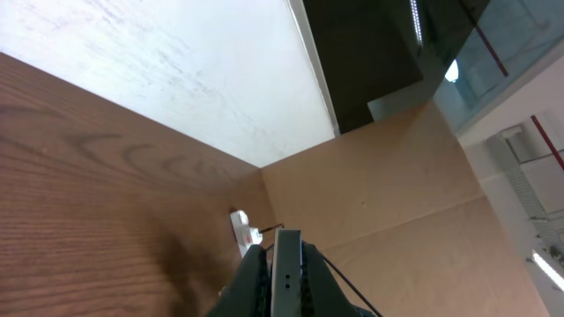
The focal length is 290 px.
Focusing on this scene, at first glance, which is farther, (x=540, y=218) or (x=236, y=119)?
(x=540, y=218)

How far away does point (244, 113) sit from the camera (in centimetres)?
69.9

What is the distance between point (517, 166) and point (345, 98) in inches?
111.10

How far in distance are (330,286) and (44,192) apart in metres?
0.41

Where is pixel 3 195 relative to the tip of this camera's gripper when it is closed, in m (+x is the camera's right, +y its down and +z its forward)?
(-0.294, 0.005, 0.203)

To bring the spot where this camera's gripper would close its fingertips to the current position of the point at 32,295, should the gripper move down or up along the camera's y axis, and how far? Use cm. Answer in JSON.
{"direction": "down", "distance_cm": 10.6}

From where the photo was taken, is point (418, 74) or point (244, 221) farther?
point (418, 74)

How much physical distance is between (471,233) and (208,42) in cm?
103.2

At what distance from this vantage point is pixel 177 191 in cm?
60.7

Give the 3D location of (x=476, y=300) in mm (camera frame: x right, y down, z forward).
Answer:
(636, 471, 939)

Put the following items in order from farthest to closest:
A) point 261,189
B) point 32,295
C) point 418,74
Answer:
point 261,189, point 418,74, point 32,295

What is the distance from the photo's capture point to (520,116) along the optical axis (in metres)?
2.30

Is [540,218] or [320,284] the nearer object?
[320,284]

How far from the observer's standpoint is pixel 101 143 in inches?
17.85

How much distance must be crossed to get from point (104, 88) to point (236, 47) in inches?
9.12

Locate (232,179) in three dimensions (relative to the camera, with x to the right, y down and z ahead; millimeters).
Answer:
(-168, 65, 918)

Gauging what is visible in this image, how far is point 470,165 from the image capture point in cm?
101.8

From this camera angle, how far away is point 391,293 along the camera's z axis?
1014mm

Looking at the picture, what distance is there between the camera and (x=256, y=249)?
86 mm

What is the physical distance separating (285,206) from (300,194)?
85mm

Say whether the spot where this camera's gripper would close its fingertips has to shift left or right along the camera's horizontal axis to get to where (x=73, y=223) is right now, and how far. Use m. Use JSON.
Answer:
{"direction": "left", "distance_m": 0.267}

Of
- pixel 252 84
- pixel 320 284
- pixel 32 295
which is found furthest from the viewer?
pixel 252 84

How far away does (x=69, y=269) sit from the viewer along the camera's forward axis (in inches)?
13.12

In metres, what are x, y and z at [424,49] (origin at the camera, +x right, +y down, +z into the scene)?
(0.418, -0.326, 0.850)

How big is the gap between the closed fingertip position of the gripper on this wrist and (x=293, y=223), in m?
1.10

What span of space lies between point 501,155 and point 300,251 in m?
3.66

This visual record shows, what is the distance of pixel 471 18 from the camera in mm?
782
